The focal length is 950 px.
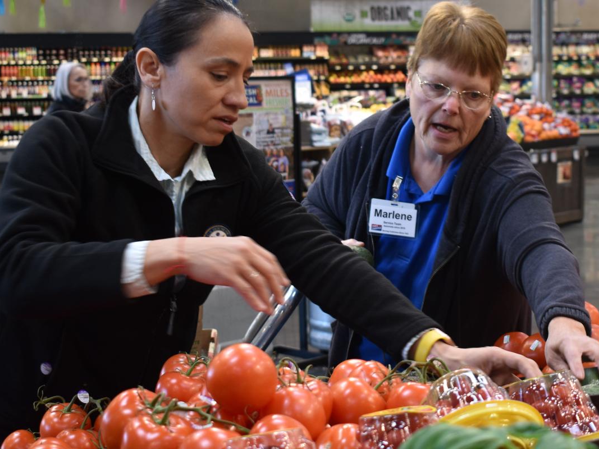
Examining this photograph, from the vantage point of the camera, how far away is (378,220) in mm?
2373

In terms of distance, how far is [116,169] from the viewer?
1717 millimetres

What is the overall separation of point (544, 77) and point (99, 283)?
11640mm

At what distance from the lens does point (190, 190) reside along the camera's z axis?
1.81m

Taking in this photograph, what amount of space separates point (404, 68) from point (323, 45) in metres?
1.52

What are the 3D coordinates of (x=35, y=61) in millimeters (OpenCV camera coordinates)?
(-4404, -2733, 16391)

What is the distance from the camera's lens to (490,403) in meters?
1.25

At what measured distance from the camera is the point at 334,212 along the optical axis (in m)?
2.61

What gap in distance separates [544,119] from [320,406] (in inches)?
365

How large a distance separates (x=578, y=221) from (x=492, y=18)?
853 centimetres

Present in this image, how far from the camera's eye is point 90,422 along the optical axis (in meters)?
1.58

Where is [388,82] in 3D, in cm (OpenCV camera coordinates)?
(161, -258, 1724)

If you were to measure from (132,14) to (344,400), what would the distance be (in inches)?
688

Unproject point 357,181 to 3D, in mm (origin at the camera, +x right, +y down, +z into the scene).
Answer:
(154, -114, 2504)

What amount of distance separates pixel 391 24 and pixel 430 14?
1583cm

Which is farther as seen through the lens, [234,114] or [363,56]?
[363,56]

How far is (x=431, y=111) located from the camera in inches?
87.7

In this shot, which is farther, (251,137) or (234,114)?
(251,137)

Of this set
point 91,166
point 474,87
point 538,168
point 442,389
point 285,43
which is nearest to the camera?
point 442,389

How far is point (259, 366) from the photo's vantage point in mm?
1391

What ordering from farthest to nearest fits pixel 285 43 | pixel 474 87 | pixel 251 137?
pixel 285 43
pixel 251 137
pixel 474 87

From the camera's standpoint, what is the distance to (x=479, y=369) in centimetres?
157

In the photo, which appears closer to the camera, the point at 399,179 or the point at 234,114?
the point at 234,114
